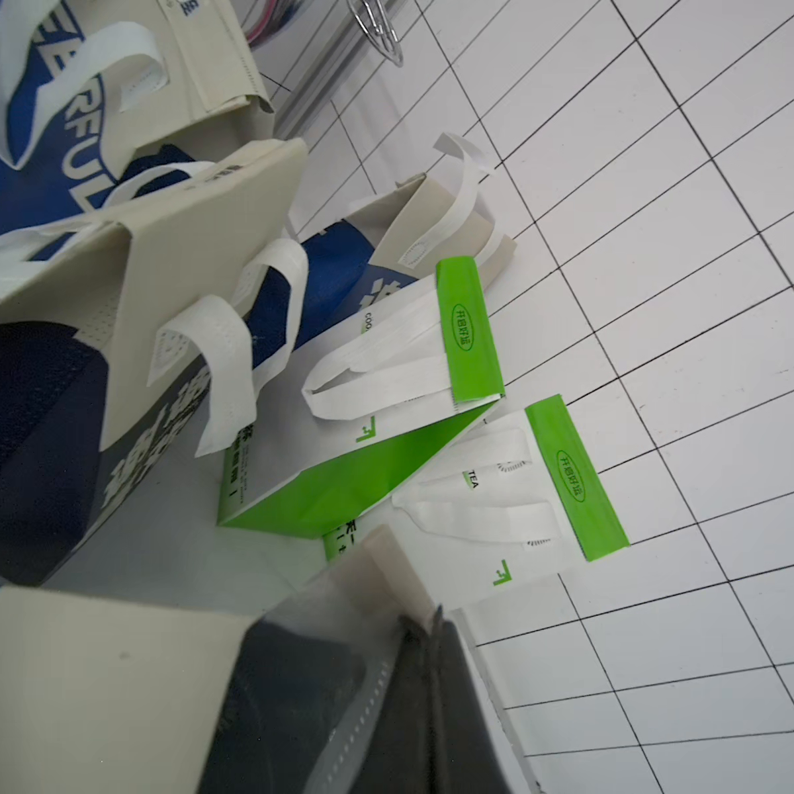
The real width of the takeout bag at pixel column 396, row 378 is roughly 13.2 centimetres.
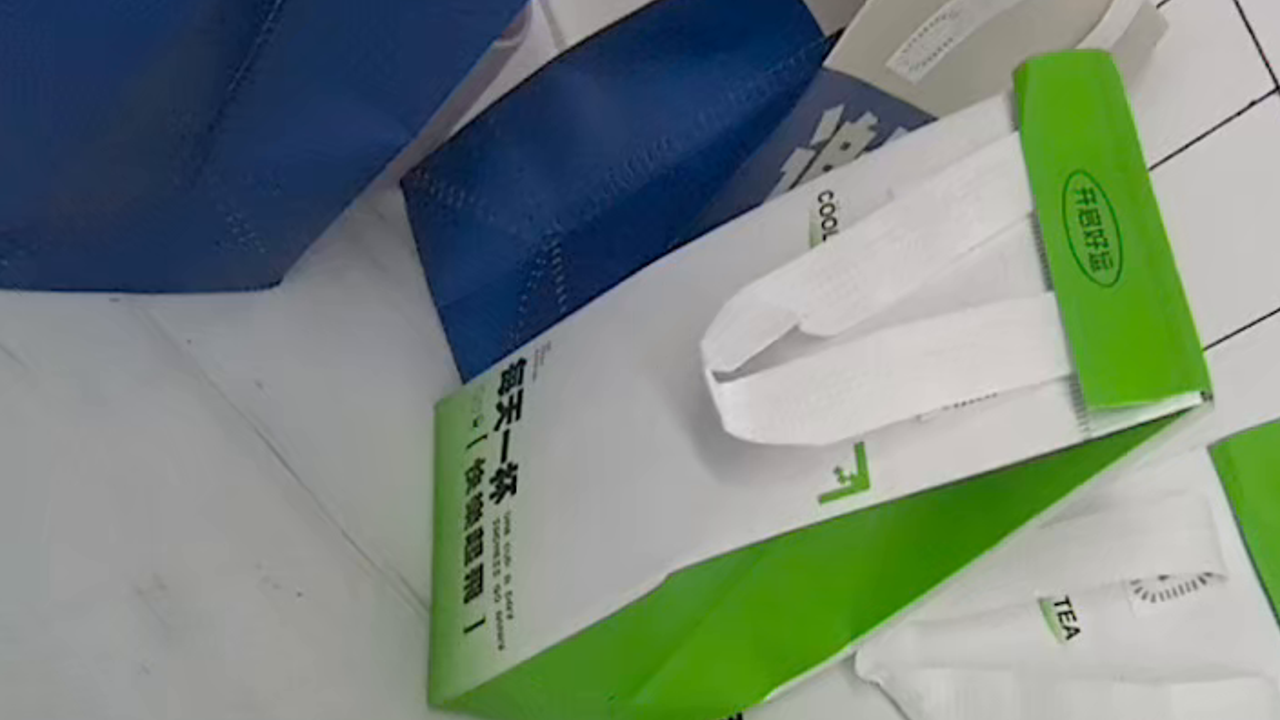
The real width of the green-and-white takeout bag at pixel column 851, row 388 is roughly 13.2 centimetres.
